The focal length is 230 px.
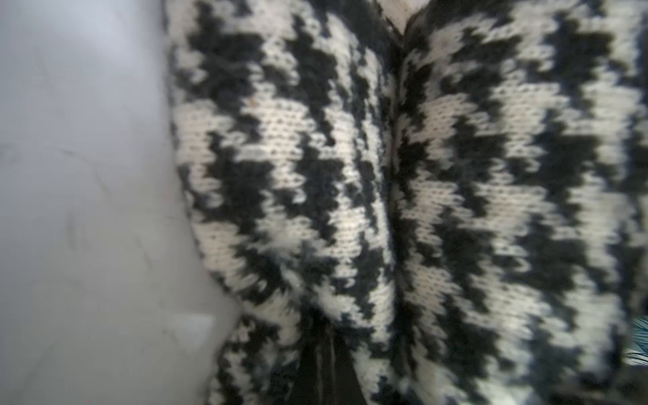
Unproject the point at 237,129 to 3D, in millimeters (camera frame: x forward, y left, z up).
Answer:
(52, 20, 15)

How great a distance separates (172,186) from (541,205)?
9.7 cm

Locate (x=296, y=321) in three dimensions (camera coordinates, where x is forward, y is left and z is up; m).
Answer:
(0.078, 0.009, -0.039)

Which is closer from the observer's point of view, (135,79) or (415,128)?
(135,79)

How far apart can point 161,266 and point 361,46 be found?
8.2 centimetres

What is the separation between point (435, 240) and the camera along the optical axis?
0.072 m

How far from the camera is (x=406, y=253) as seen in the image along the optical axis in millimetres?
80

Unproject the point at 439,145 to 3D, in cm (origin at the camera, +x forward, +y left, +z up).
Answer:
(7.0, -3.6, 1.5)

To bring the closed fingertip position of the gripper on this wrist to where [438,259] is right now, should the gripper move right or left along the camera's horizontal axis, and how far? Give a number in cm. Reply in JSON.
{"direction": "right", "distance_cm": 3.6}

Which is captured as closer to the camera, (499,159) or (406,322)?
(499,159)

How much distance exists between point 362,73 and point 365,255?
0.168 feet

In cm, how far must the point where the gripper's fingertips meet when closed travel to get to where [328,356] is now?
2.5

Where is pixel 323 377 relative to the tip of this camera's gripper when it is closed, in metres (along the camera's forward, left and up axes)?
(-0.029, 0.000, 0.002)

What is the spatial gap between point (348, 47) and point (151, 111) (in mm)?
54

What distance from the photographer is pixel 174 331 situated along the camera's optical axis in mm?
65

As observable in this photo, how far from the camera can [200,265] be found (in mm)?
68

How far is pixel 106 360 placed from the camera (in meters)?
0.056

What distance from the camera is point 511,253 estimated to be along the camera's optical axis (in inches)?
2.39

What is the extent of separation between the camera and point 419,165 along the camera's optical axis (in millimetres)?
75

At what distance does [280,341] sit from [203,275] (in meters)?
0.033

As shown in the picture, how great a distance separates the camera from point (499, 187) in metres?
0.060

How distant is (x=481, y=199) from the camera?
6.3 centimetres
